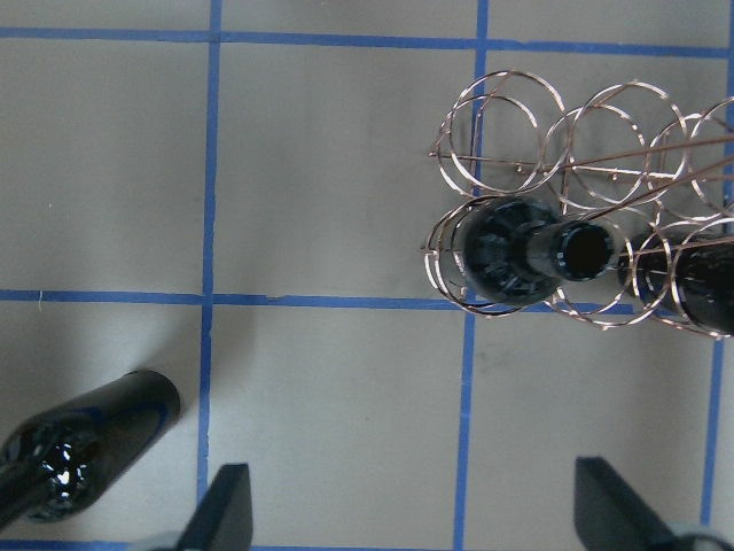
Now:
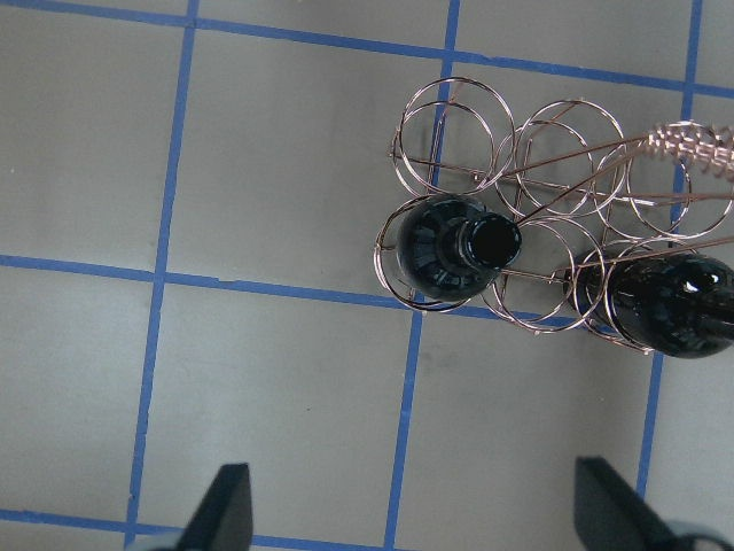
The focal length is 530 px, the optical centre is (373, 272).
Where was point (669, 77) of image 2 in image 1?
[712, 45]
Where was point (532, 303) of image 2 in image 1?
[587, 292]
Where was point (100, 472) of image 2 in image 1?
[166, 497]
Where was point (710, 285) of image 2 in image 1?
out of view
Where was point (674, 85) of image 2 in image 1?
[719, 53]
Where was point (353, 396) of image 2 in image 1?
[412, 402]
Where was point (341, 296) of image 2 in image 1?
[391, 303]
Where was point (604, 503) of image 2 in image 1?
on the gripper
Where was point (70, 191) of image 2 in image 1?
[110, 220]
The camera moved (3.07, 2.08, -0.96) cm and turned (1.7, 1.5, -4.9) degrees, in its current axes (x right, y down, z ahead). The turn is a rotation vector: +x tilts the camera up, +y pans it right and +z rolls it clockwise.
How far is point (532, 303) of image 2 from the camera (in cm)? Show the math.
Match in image 1: (587, 292)
Lens distortion: small
Without the rotation = (587, 292) rotated by (-1.7, -1.5, 4.9) degrees = (568, 325)
Shift in x = 568 - 532 = 36 px
Pixels from centre = 568 - 373 = 195 px
Depth = (focal length * move right - pixels from centre * move ahead) / shift = (530 * 3.07 - 195 * (-0.96)) / 36 = (1627.1 - (-187.2)) / 36 = 1814.3 / 36 = 50.4 cm
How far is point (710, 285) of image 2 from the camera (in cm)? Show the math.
Match in image 1: out of view, so can't triangulate
Depth: about 33.1 cm
